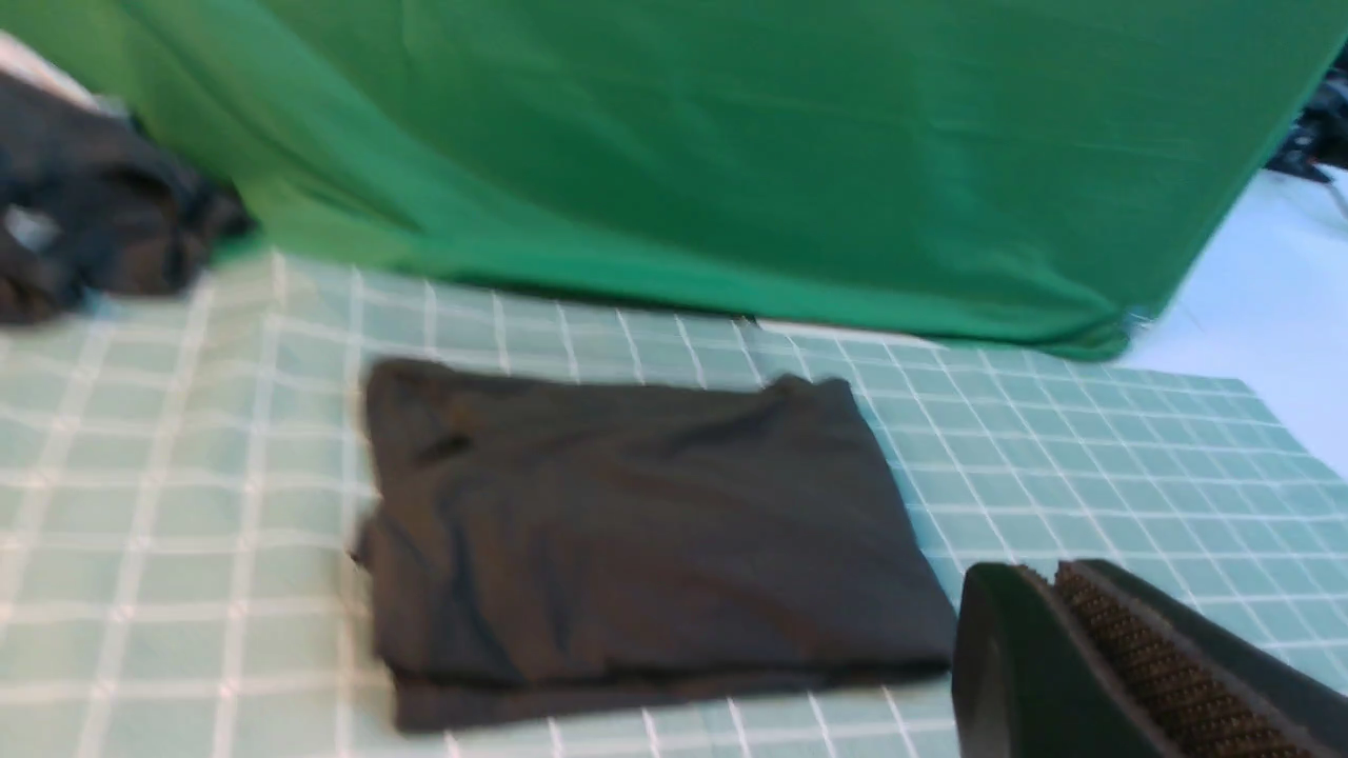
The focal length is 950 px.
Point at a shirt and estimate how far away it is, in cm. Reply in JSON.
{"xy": [632, 537], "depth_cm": 50.8}
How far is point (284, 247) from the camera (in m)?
0.644
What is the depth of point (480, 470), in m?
0.515
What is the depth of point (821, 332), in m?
0.799
